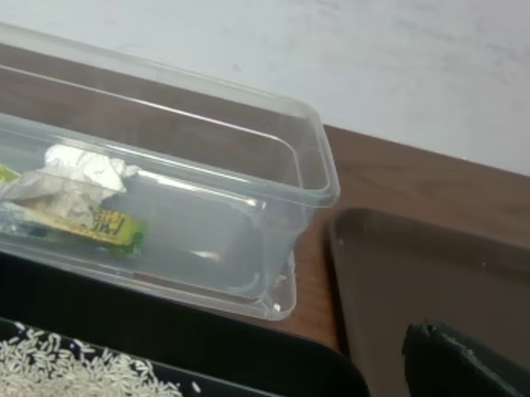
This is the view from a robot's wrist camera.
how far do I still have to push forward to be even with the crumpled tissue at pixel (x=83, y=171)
7.2 inches
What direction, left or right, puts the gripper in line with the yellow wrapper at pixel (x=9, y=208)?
left
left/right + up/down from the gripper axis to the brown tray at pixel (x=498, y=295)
right by 9.9 inches and down by 7.9 inches
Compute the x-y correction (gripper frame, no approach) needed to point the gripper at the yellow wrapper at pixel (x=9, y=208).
left by 4.5 inches and down by 3.3 inches
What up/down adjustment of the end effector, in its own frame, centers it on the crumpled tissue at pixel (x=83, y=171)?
down by 2.1 inches
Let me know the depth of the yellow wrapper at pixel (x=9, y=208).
12.1 inches
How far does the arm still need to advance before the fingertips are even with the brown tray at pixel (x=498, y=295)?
9.9 inches
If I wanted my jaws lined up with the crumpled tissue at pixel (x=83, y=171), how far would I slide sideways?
left by 2.5 inches
